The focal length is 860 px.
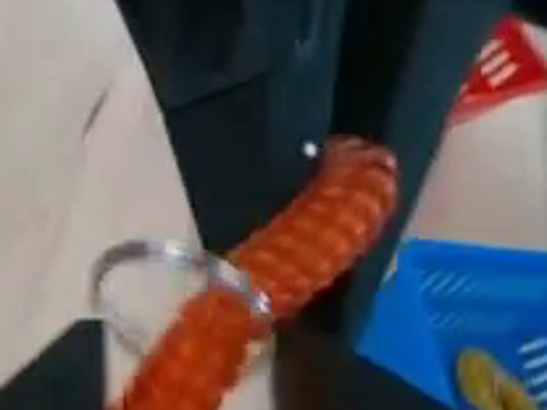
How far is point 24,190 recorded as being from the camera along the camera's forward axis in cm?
30.4

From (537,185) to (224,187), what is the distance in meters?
0.381

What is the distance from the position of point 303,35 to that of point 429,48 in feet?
0.076

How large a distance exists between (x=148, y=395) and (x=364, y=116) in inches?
2.15

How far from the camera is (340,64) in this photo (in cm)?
13.7

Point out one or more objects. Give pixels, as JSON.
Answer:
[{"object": "small metal ring", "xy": [143, 279]}]

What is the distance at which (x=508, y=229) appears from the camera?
0.445 m

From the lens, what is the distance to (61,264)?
298mm

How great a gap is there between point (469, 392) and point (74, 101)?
0.197 meters

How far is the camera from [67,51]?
0.349 meters

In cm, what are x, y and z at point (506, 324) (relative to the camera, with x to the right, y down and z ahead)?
(9.5, 5.0, 38.1)

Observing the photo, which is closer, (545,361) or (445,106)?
(445,106)

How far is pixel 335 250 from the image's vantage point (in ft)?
0.371

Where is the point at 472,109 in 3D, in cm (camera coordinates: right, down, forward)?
(8.4, -4.2, 39.6)

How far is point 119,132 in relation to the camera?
34.2 cm

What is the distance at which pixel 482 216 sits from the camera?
0.439m

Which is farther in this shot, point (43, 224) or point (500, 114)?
point (500, 114)
